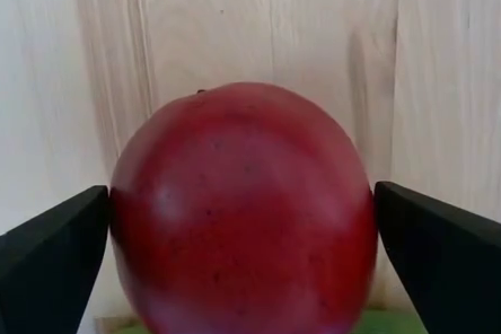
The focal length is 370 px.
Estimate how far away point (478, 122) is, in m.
0.140
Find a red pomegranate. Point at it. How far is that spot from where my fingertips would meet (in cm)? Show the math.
Where the fingertips would meet: at (239, 203), depth ≈ 10.9 cm
Red pomegranate: at (243, 214), depth ≈ 7.9 cm
Forward = object depth − fingertip depth = 7.9 − 10.9 = -3.0 cm
Right of the fingertips ≈ -0.2 cm
Down from the fingertips ≈ -0.3 cm
Straight-line distance = √(forward² + right² + down²) = √((-3.0)² + (-0.2)² + (-0.3)²) = 3.0 cm
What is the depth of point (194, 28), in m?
0.130
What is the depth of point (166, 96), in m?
0.138
